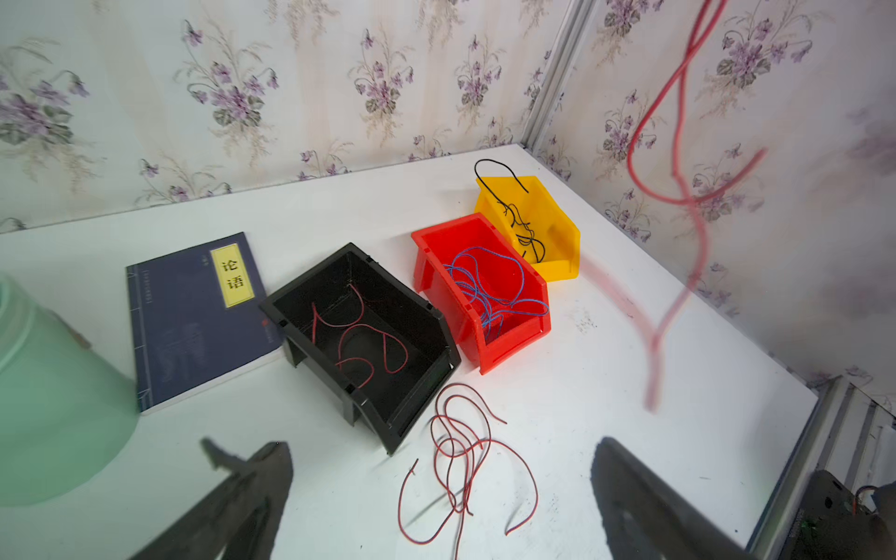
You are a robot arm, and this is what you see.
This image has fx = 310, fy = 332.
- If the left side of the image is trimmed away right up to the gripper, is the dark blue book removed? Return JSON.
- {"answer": "yes"}
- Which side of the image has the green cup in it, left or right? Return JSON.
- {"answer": "left"}
